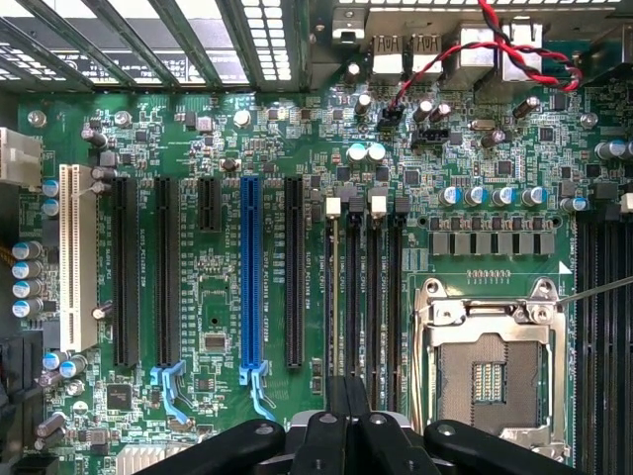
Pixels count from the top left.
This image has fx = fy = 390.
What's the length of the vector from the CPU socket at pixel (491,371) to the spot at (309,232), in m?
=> 0.11m
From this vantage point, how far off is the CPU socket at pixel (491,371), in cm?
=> 19cm
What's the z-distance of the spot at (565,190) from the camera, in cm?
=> 19cm
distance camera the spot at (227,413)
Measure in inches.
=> 8in
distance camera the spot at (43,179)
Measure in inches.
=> 7in
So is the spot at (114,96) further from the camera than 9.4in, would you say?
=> No
